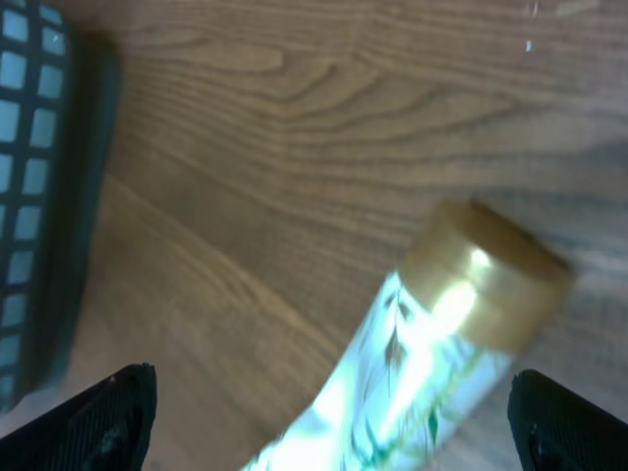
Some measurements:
[request] Where along the depth axis is the spot at pixel x=448, y=344, counting from the camera? No need to be exact. Spell it out.
[reply] one hundred twenty-three millimetres
[request] What's the camera's distance to the spot at pixel x=145, y=114? No need to be exact. Spell it out.
[reply] three hundred twenty-eight millimetres
[request] Need the closer of the spot at pixel x=209, y=348 and the spot at pixel x=518, y=365 to the camera.
[reply] the spot at pixel x=518, y=365
[request] Estimate depth: the spot at pixel x=606, y=372. No need to be exact. Spell it out.
[reply] one hundred thirty-seven millimetres
[request] Tell me how far into the scene the spot at pixel x=271, y=244 sits, measured from the camera. No need to be exact. Spell it out.
[reply] two hundred thirty-eight millimetres
[request] How distant is the spot at pixel x=145, y=114 from the spot at pixel x=236, y=216? No need to be exact. Spell it out.
[reply] one hundred thirty-four millimetres
[request] What's the depth to the spot at pixel x=236, y=216? No need to be exact. Spell it out.
[reply] two hundred fifty-eight millimetres
